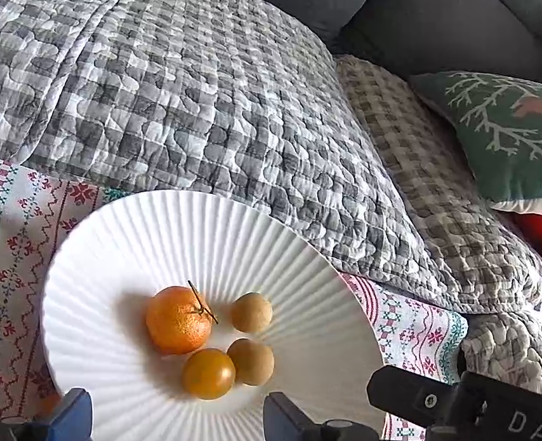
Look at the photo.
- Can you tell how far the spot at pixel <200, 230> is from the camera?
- Around 30.6cm
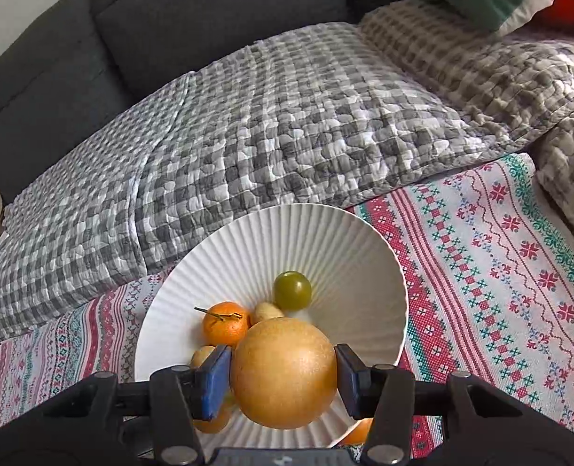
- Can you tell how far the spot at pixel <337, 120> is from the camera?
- Around 32.3cm
